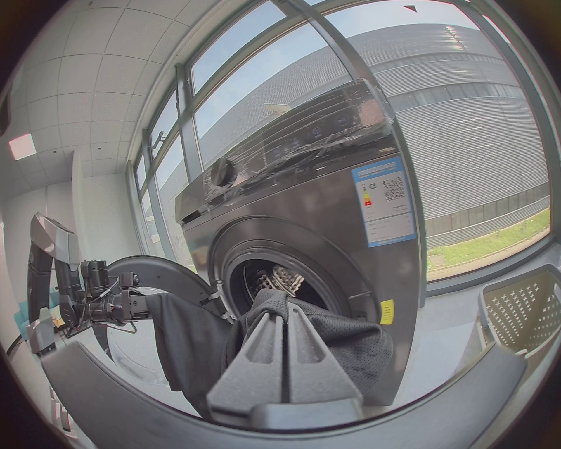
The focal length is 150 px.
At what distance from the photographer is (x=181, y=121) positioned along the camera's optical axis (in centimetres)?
121.4

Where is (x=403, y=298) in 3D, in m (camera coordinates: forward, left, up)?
(0.180, -0.189, -0.114)

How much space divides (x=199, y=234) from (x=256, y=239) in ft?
0.666

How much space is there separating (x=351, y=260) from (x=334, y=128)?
18.9 centimetres

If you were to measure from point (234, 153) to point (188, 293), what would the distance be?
1.271ft

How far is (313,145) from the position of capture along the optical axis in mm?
193

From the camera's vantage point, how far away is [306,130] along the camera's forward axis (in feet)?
0.646

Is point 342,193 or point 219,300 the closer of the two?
point 342,193

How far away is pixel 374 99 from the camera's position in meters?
0.143

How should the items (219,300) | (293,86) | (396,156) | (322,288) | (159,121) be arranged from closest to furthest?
(396,156) → (322,288) → (219,300) → (293,86) → (159,121)

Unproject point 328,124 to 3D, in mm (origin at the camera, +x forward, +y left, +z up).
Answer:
(179, -64, 136)

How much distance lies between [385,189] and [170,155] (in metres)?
2.477

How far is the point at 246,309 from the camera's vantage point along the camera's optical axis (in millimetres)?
430

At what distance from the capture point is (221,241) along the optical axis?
0.365 metres

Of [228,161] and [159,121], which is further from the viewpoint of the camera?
[159,121]

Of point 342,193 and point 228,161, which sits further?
point 228,161

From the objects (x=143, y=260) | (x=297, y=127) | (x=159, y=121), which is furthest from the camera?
(x=159, y=121)

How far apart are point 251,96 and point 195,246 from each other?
1.196m

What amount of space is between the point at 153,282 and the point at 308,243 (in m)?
0.421

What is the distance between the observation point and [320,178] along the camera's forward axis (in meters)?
0.207

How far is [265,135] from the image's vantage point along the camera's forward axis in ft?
0.773

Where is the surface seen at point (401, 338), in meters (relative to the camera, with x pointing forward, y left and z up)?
(0.188, -0.219, -0.209)

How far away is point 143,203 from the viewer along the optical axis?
270.8 cm
